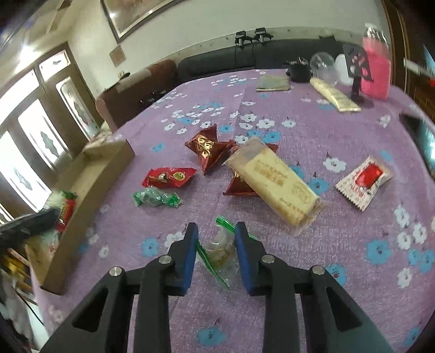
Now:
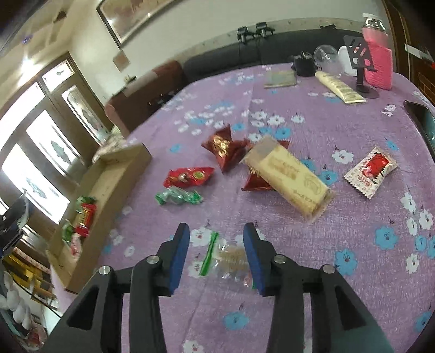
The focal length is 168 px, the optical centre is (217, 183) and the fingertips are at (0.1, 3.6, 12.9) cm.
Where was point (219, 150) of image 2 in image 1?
[203, 150]
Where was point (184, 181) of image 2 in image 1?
[164, 182]
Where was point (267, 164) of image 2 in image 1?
[253, 167]
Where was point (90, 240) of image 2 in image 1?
[66, 237]
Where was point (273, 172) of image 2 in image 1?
[259, 177]
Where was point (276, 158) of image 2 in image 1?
[263, 162]
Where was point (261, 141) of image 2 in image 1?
[248, 143]
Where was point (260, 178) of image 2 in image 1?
[244, 182]
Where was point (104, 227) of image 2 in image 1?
[81, 225]
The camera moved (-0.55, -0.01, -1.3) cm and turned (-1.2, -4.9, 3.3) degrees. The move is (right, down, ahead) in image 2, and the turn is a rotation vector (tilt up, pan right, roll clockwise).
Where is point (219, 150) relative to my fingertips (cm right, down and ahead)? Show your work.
In image 1: (203, 150)
Lens distortion: small
Without the rotation = (203, 150) rotated by (1.2, 4.9, -3.3) degrees = (215, 147)
Parallax in x = 215 - 219 = -4 px, too small to triangulate
Depth by eye ≈ 20.5 cm
Right of the camera = (x - centre x) * depth / focal length = (219 - 217) * 20.5 / 168 = 0.2 cm
Down from the camera = (y - centre y) * depth / focal length = (150 - 183) * 20.5 / 168 = -4.0 cm
From the fingertips = (right, down, depth) - fingertips = (0.2, -4.0, 20.5) - (0.1, 3.6, 12.9) = (0.1, -7.6, 7.6) cm
Would the fingertips close on that exact spot? no
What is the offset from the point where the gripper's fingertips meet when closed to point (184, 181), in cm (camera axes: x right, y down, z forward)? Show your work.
In image 1: (164, 182)
Lens distortion: small
Without the rotation = (164, 182) rotated by (1.2, 4.9, -3.3) degrees = (179, 181)
Parallax in x = 179 - 184 = -5 px, too small to triangulate
Depth by eye ≈ 20.4 cm
Right of the camera = (x - centre x) * depth / focal length = (184 - 217) * 20.4 / 168 = -4.0 cm
Down from the camera = (y - centre y) * depth / focal length = (181 - 183) * 20.4 / 168 = -0.2 cm
From the fingertips = (right, down, depth) - fingertips = (-4.0, -0.2, 20.4) - (0.1, 3.6, 12.9) = (-4.1, -3.8, 7.5) cm
Would the fingertips close on that exact spot? no
